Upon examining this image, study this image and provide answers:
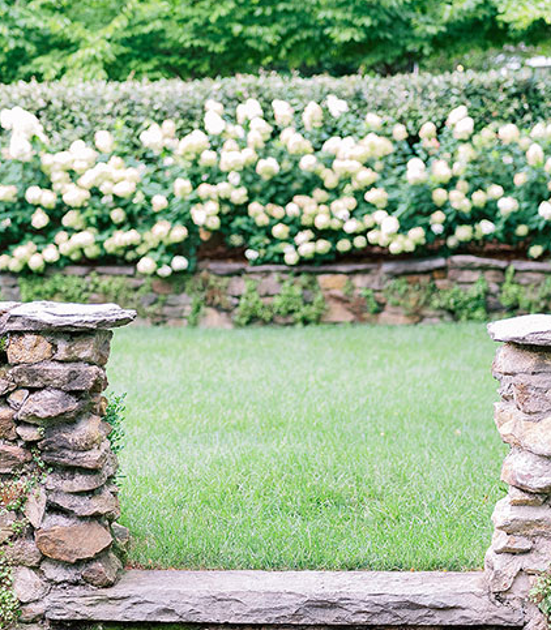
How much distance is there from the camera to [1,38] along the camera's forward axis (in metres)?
10.8

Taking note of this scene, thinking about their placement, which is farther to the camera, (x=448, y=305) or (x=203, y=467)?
(x=448, y=305)

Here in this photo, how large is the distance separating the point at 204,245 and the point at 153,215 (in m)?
0.50

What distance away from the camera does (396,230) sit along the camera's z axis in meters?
7.92

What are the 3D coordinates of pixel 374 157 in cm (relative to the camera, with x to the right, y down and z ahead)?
(76, -122, 805)

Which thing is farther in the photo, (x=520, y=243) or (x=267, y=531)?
(x=520, y=243)

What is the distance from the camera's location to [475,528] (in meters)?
3.79

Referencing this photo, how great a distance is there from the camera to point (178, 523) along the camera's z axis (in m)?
3.91

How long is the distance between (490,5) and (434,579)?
28.6 feet

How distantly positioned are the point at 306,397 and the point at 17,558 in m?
2.55

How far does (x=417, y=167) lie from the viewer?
7.89m

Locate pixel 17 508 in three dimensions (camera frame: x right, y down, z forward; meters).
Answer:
(-0.83, 0.62, 3.39)

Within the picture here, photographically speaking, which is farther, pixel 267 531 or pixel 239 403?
pixel 239 403

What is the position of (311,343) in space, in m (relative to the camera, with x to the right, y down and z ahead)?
(0.26, 0.20, 7.43)

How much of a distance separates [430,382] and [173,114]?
3.50 meters

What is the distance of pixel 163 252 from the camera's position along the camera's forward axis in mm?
8202

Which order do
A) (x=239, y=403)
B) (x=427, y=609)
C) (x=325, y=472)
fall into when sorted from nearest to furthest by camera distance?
1. (x=427, y=609)
2. (x=325, y=472)
3. (x=239, y=403)

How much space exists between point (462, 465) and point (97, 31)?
811 centimetres

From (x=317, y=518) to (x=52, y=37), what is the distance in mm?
8494

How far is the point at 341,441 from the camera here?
4.82m

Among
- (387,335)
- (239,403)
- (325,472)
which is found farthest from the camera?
(387,335)

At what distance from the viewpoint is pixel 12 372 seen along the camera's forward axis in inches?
132

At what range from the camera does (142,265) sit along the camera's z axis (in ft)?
26.4
